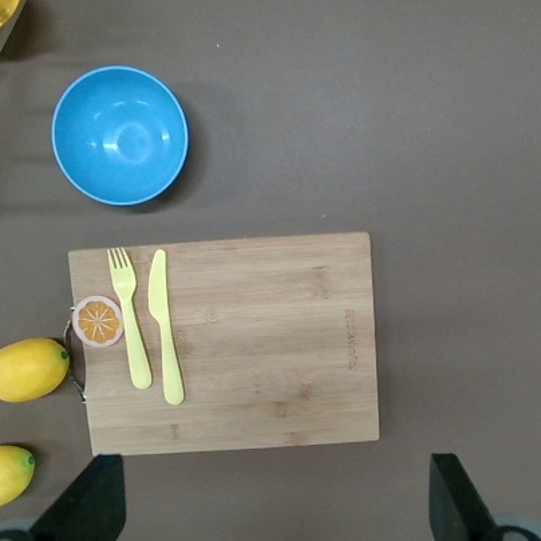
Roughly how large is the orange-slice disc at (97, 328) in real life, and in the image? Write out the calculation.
Physical size ≈ 5.7 cm
Edge pixels: (97, 296), (97, 347)
Size in the image = 347 - 296 = 51 px
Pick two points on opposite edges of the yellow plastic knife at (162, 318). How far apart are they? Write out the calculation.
Physical size ≈ 16.7 cm
Edge pixels: (154, 254), (173, 403)
Size in the image = √((173 - 154)² + (403 - 254)²) = 150 px
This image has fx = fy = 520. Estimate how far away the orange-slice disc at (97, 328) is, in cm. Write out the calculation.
Distance = focal length · physical size / size in the image = 520 · 5.7 / 51 = 58.1 cm
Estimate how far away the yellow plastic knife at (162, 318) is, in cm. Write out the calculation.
Distance = focal length · physical size / size in the image = 520 · 16.7 / 150 = 57.9 cm
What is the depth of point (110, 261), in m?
0.560
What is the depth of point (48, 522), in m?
0.115
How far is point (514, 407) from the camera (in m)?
0.599
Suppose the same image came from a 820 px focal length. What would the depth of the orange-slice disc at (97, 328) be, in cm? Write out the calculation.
Distance = focal length · physical size / size in the image = 820 · 5.7 / 51 = 91.6 cm
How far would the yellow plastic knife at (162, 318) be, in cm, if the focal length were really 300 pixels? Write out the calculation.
Distance = focal length · physical size / size in the image = 300 · 16.7 / 150 = 33.4 cm
